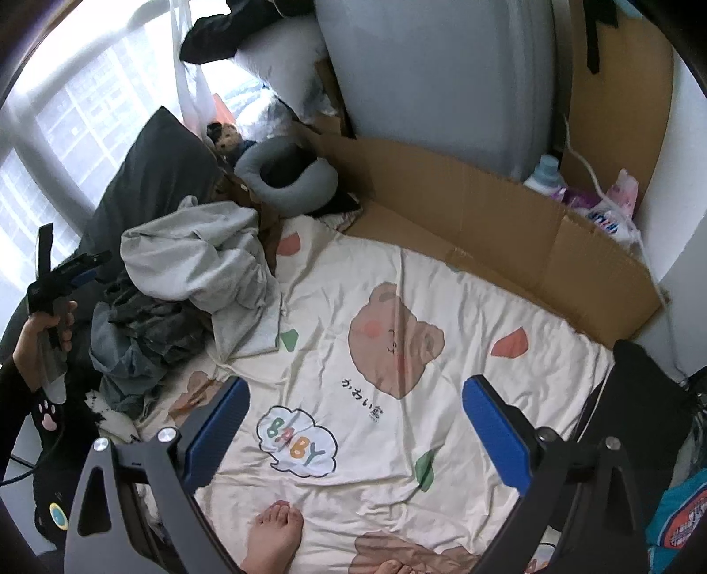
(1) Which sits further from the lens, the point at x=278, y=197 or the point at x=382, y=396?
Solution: the point at x=278, y=197
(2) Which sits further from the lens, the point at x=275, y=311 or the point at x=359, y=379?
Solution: the point at x=275, y=311
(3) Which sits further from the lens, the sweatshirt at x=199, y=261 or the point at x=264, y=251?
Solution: the point at x=264, y=251
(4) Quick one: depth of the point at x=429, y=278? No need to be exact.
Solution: 557 millimeters
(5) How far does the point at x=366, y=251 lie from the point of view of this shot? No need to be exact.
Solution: 638 millimeters
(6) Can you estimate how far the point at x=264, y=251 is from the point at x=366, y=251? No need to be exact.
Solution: 251 millimeters
